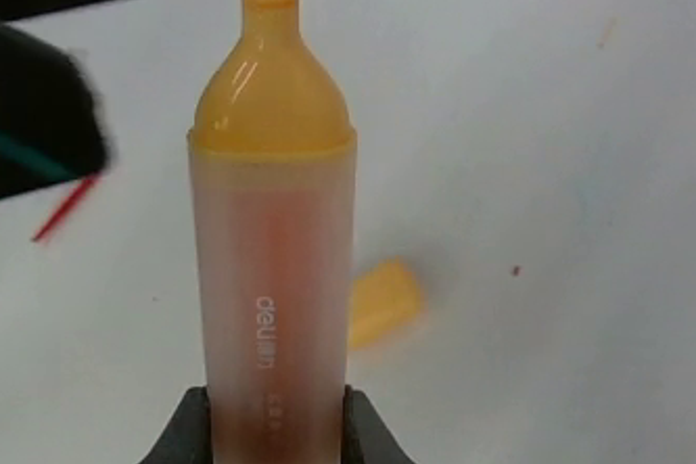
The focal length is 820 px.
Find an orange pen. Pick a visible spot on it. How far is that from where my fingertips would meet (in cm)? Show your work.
Where the fingertips would meet: pixel (280, 413), depth ≈ 14.9 cm
Orange pen: pixel (274, 138), depth ≈ 11.1 cm
Forward = object depth − fingertip depth = 11.1 − 14.9 = -3.8 cm
Right of the fingertips ≈ 0.0 cm
Down from the fingertips ≈ -4.2 cm
Straight-line distance = √(forward² + right² + down²) = √((-3.8)² + 0.0² + (-4.2)²) = 5.7 cm
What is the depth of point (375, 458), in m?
0.11
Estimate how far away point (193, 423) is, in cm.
12.7
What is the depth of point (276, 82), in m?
0.11
